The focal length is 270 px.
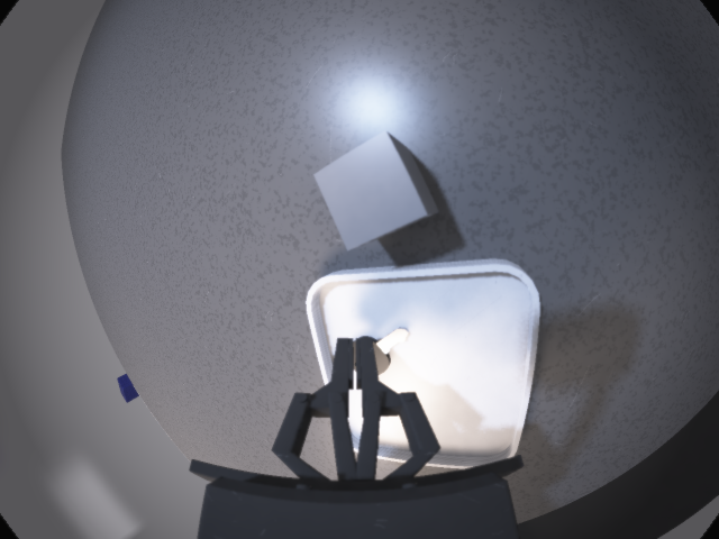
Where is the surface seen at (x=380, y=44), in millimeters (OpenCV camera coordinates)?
(11, -121, 110)

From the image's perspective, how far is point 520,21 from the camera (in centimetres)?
7.7

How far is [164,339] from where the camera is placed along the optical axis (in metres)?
0.287

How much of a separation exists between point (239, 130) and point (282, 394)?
20.6 centimetres

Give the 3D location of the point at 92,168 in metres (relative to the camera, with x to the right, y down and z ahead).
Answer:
(-0.571, -0.215, 0.346)

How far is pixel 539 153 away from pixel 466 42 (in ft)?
0.218

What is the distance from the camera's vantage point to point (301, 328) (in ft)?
0.569

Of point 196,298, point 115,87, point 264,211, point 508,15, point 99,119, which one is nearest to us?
point 508,15

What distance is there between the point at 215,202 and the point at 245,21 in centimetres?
15.3

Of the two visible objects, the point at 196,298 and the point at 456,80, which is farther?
the point at 196,298

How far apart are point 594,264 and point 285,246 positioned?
6.80 inches

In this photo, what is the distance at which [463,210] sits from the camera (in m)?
0.117

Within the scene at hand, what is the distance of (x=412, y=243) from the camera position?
13.1 centimetres

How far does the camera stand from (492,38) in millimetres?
87

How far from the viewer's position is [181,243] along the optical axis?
0.214 metres

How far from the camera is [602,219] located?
89 millimetres

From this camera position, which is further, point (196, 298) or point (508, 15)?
point (196, 298)
